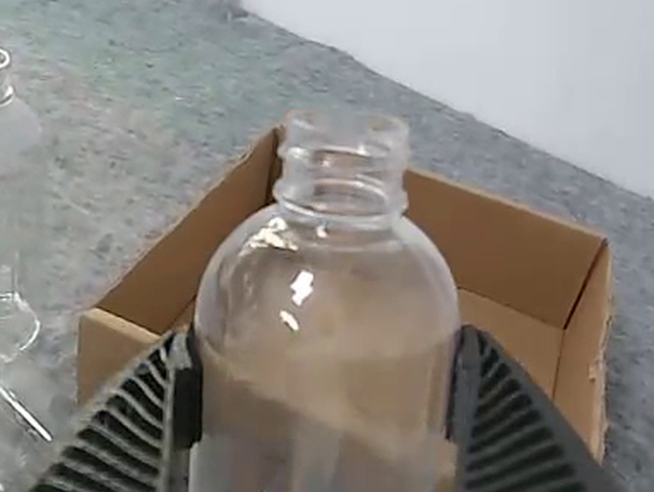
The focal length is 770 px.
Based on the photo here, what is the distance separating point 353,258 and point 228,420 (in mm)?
32

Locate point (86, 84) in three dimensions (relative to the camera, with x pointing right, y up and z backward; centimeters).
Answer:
(-14.1, 9.4, -45.3)

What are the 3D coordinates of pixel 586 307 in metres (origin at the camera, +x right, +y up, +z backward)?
(0.114, -0.027, -0.339)

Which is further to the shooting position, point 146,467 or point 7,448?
point 7,448

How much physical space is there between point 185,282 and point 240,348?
20.9 cm

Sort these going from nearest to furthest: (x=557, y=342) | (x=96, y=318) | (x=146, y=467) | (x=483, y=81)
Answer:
(x=146, y=467)
(x=96, y=318)
(x=557, y=342)
(x=483, y=81)

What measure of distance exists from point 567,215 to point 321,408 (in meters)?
0.372

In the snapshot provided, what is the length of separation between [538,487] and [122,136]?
1.195 feet

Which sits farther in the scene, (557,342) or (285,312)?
(557,342)

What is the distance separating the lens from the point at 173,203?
382mm

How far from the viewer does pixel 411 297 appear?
0.123 metres

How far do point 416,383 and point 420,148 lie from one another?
0.385 meters

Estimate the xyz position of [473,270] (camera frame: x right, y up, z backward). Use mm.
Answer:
(71, -12, -373)

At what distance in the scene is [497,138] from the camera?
533 mm

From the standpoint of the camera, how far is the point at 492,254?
1.194 ft

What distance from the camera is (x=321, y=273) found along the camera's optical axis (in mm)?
121

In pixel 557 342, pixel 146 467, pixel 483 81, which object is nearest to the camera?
pixel 146 467

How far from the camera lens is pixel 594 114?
511 millimetres

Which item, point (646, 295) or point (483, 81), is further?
point (483, 81)

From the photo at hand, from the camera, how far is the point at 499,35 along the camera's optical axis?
1.723ft

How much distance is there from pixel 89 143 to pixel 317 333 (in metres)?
0.321

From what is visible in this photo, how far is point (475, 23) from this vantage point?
1.743 ft

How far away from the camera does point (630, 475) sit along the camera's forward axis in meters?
0.311
